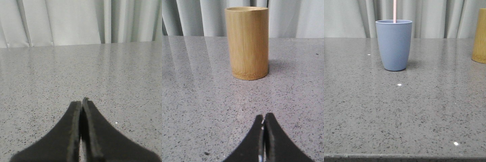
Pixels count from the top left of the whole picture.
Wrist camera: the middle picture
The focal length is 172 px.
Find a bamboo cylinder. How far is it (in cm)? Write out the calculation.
Pixel: (246, 42)
Endpoints: (228, 43), (268, 43)
Size in pixels = 268 − 228 = 40 px
Real size ≈ 7.7 cm
Distance = focal length × real size ÷ size in pixels = 172 × 7.7 ÷ 40 = 33.1 cm
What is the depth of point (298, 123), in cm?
22.8
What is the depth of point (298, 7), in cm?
64.6
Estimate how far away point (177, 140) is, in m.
0.204
